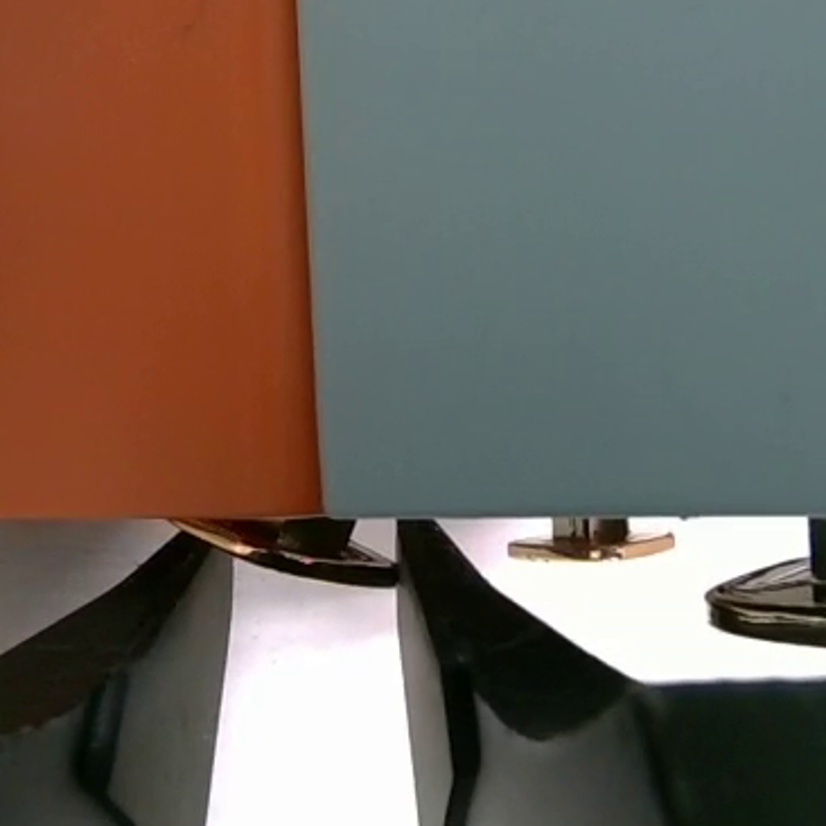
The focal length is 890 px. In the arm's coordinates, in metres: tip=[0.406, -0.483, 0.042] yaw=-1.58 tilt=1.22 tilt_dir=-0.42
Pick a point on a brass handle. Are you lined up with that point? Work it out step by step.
Brass handle: pixel (592, 542)
Where the gripper would land if lowered vertically: (217, 535)
Error right in the image ≈ 0.059 m
Error up in the image ≈ -0.001 m
Image right, in the arm's axes = (cos(yaw), sin(yaw)) = (cos(-1.58), sin(-1.58)) = (-0.009, -1.000)
Image up, in the arm's axes = (-sin(yaw), cos(yaw)) = (1.000, -0.009)
Move = error right × image right + error up × image up = 0.059 × (-0.009, -1.000) + (-0.001) × (1.000, -0.009) = (-0.002, -0.059) m
Target = tip + move = (0.406, -0.483) + (-0.002, -0.059) = (0.404, -0.542) m
Distance to move = √((-0.002)² + (-0.059)²) = 0.059 m
Lined up (within 0.02 m)? 0.059 ≥ 0.02, so no
